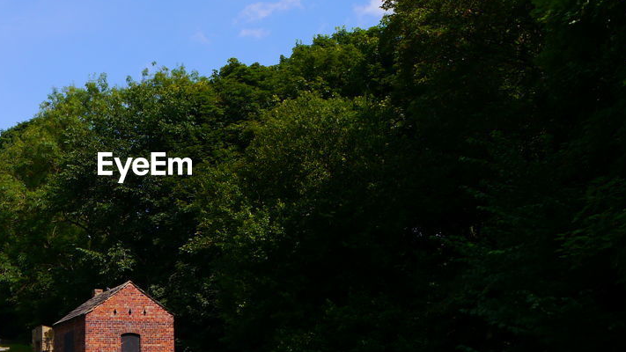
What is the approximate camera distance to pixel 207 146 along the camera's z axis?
41.5 m

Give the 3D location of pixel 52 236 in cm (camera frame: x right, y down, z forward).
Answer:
(-1590, 369, 4665)

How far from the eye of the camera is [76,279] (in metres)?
39.2

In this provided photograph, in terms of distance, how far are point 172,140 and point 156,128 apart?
1.10 metres

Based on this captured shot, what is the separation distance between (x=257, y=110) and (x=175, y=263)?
11390mm

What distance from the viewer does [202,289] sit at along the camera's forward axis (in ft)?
113

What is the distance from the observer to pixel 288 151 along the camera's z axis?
28.6 metres

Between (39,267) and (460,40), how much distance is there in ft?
106

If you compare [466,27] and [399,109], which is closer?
[466,27]

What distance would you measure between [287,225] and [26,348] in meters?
26.2

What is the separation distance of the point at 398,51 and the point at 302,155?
18.8 feet

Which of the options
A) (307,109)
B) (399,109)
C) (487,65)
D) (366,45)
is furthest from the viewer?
(366,45)

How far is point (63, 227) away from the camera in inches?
1870

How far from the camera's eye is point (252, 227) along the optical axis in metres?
24.9

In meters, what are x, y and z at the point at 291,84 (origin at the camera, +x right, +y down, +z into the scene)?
(-1.26, -5.29, 45.43)

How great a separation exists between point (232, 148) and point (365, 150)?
55.9 ft

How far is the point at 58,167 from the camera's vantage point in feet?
162

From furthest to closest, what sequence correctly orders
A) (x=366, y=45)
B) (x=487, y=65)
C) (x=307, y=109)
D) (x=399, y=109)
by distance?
(x=366, y=45)
(x=307, y=109)
(x=399, y=109)
(x=487, y=65)

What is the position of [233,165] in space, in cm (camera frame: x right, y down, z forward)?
(-366, -47, 3575)

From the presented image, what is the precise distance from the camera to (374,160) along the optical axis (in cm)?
2459

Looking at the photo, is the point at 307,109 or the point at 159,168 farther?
the point at 159,168

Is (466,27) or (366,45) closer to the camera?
(466,27)

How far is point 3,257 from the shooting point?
46345 millimetres
